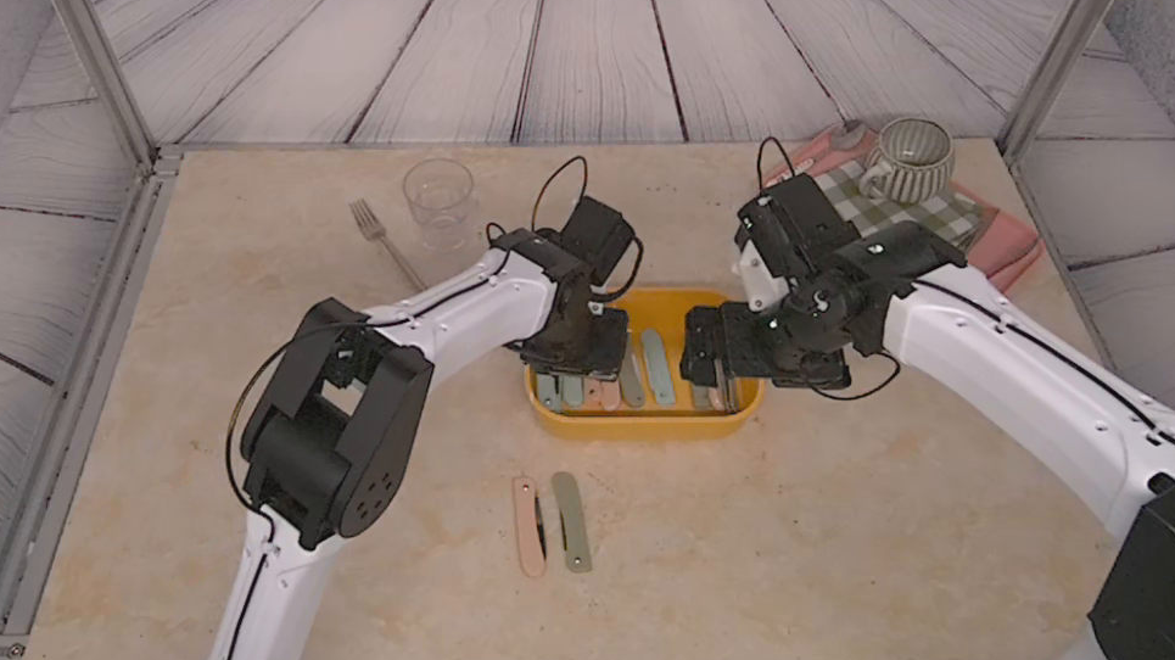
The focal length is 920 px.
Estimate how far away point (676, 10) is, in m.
1.119
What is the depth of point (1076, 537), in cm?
89.1
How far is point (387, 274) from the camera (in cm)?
110.2
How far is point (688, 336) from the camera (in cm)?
78.5
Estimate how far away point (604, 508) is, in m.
0.911
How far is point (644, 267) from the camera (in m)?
0.862
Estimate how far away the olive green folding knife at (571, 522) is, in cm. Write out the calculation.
True size ≈ 9.8 cm
Endpoints: (561, 472), (581, 571)
Size in pixels = √((581 - 561)² + (571 - 472)²) = 101 px
Distance from the camera = focal length · true size / size in pixels = 920 · 9.8 / 101 = 89.3 cm
